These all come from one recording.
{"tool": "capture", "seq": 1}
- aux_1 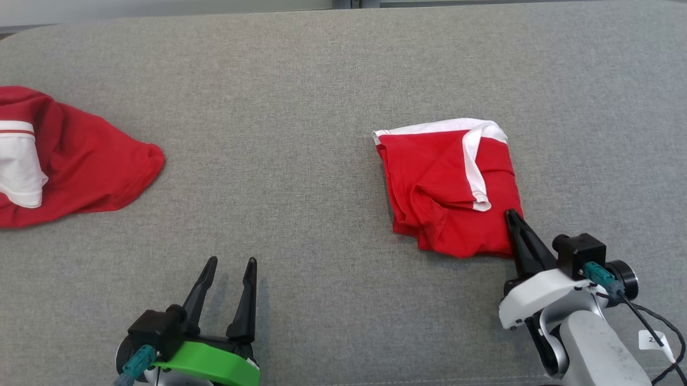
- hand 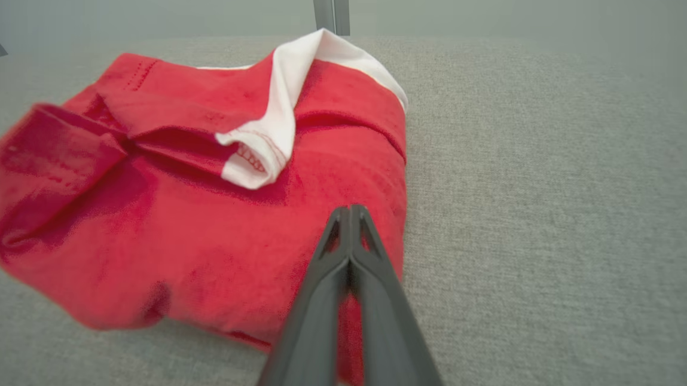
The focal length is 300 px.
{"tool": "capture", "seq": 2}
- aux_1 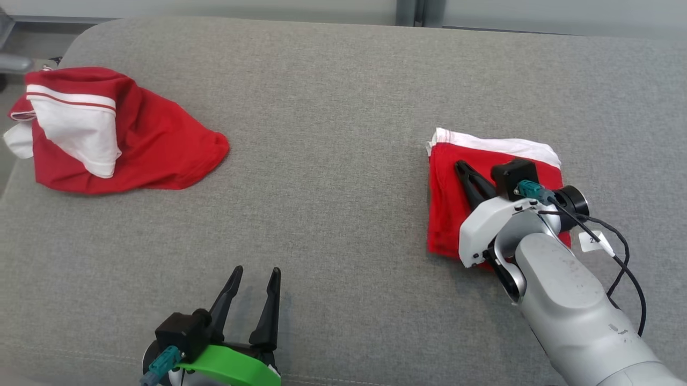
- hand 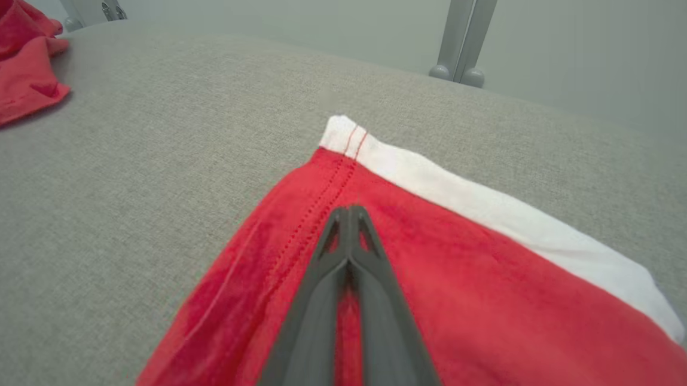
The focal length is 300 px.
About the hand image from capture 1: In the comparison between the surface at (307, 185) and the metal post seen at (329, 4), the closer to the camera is the surface at (307, 185).
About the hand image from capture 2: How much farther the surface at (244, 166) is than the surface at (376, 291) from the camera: 0.123 metres.
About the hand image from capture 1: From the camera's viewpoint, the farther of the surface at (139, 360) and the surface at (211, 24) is the surface at (211, 24).
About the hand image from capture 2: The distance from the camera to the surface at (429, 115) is 0.238 metres.
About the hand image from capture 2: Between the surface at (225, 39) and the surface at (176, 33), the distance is 0.073 metres.
